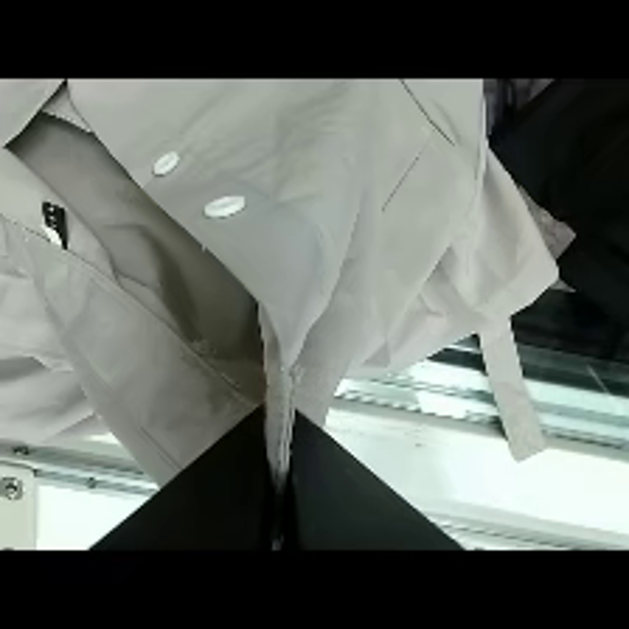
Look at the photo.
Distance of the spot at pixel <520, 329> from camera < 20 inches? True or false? true
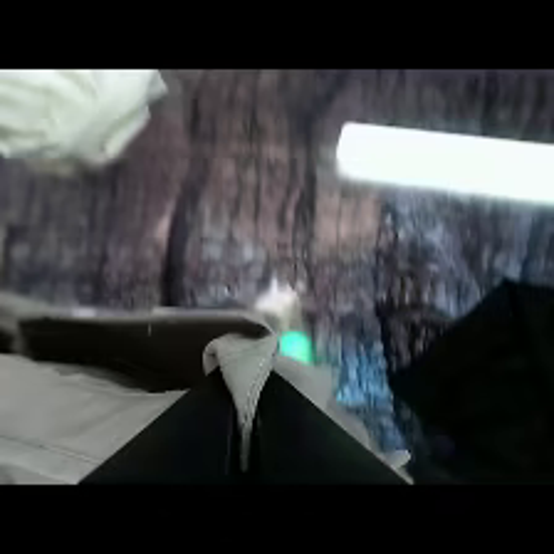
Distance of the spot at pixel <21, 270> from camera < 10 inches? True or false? false
